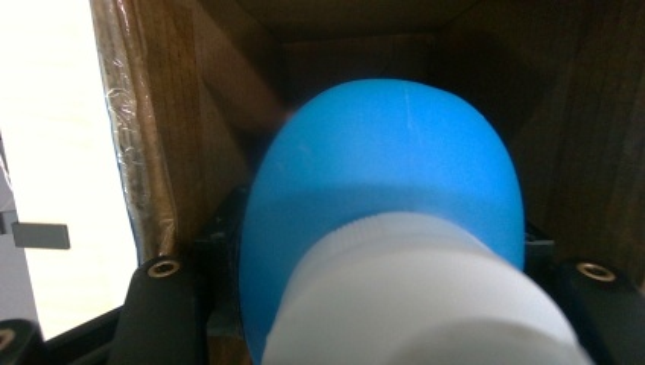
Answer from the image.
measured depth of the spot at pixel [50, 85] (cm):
23
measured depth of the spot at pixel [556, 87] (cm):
8
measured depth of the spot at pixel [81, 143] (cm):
23
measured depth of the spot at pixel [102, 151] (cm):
23
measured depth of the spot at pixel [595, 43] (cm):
8
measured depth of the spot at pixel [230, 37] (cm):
10
